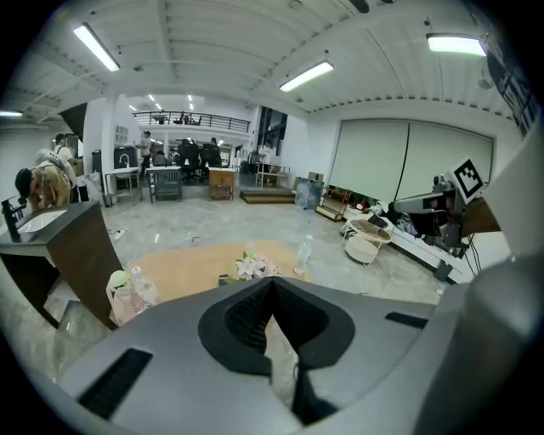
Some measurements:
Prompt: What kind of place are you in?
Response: I'm in a large indoor workspace with white walls, ceiling lights and a shiny grey floor.

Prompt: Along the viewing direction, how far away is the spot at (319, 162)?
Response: 3.42 metres

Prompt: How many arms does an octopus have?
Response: Eight arms

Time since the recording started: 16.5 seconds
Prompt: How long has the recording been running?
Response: It has been running for 16.5 seconds.

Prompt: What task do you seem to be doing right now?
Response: It isn't clear, but my gripper is facing a wooden table with flowers and bottles, perhaps to handle something on it.

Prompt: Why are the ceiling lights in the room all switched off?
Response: They aren't off; several ceiling lights are glowing white.

